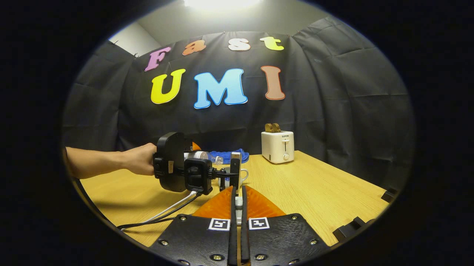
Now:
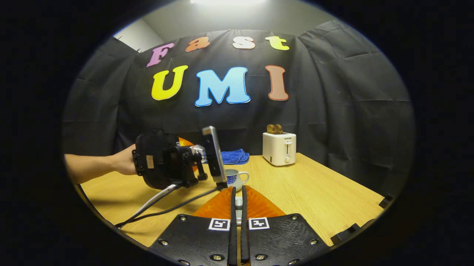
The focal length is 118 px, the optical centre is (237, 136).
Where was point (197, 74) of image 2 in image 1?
[195, 77]
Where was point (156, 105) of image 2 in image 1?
[155, 108]
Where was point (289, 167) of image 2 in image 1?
[288, 165]
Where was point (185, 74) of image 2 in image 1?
[183, 78]
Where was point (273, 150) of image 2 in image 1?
[272, 148]
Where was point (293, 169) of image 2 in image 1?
[292, 166]
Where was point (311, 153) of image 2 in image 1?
[310, 150]
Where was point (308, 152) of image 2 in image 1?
[307, 149]
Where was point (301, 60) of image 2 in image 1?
[296, 59]
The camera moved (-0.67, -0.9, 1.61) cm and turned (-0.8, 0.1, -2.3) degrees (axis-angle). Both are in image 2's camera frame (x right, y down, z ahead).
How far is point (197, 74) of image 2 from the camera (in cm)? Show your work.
In image 1: (195, 77)
Lens distortion: too large to triangulate
Depth by eye ≈ 69.7 cm
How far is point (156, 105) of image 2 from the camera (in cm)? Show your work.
In image 1: (155, 108)
Lens distortion: too large to triangulate
Depth by eye ≈ 67.0 cm
